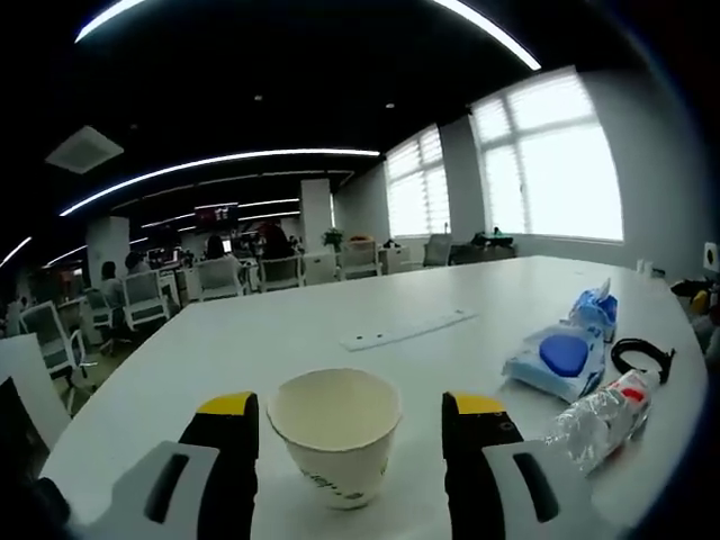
Q: Which is more close to camera, the surface at (438, 237) or the surface at (295, 341)?
[A] the surface at (295, 341)
[B] the surface at (438, 237)
A: A
Q: So how far away from us is the surface at (538, 185) in this picture?
[A] 356 centimetres
[B] 172 centimetres
A: B
Q: Looking at this photo, what's the depth of the surface at (312, 275)?
[A] 1339 centimetres
[B] 631 centimetres
[C] 140 centimetres
[D] 297 centimetres
A: D
